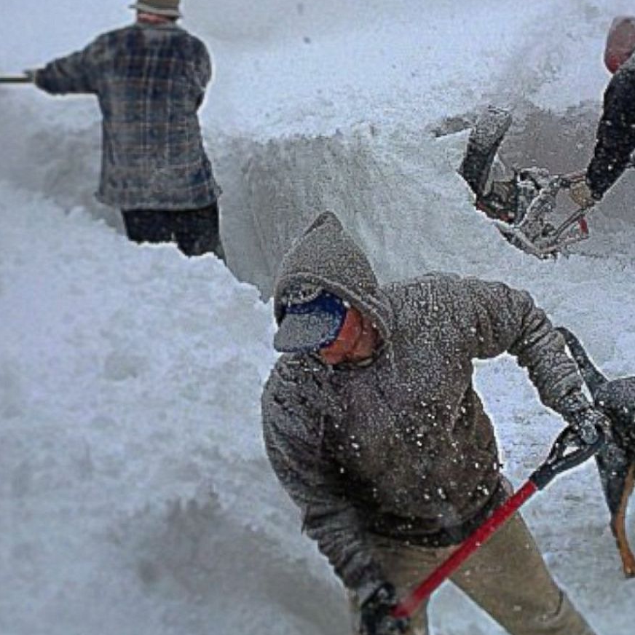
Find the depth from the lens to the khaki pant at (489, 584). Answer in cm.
about 470.9cm

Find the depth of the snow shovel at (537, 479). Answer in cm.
about 460.4cm

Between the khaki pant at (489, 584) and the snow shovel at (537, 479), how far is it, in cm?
about 34.8cm

